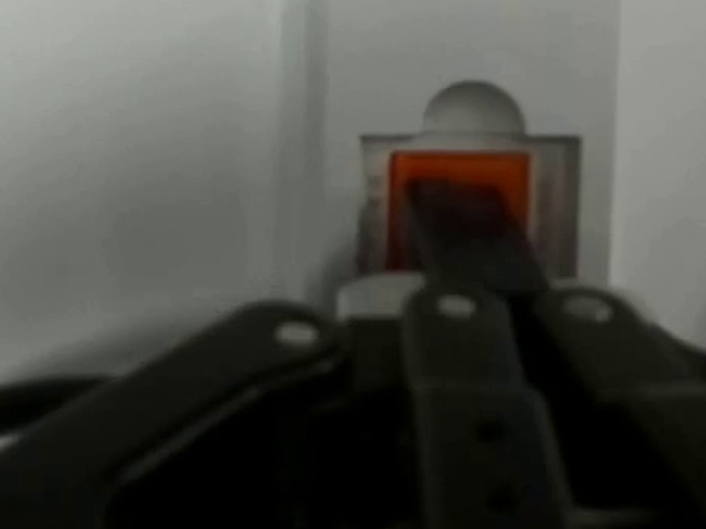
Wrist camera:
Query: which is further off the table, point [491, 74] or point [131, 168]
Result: point [491, 74]
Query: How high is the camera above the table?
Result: 8.0 inches
